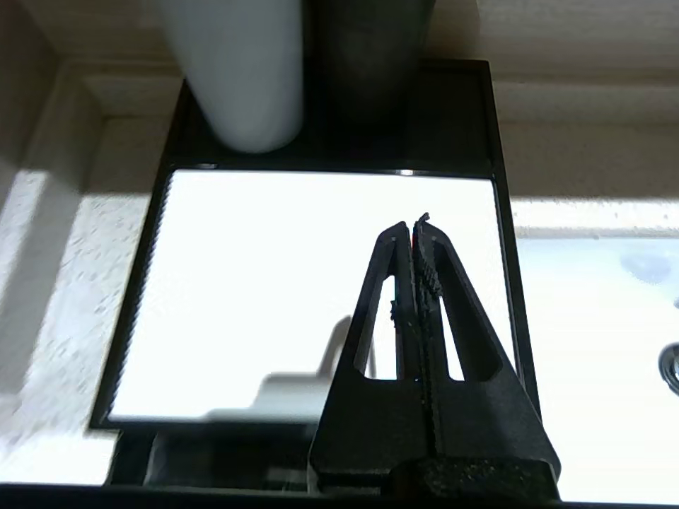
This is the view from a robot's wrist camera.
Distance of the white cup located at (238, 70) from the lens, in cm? Approx. 24.8cm
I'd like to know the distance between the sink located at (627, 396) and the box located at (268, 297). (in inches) Approx. 14.7in
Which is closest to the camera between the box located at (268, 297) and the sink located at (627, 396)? The box
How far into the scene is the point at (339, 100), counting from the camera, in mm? Approx. 298mm
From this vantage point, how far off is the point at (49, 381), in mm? Approx. 299mm
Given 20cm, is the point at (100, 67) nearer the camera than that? Nope
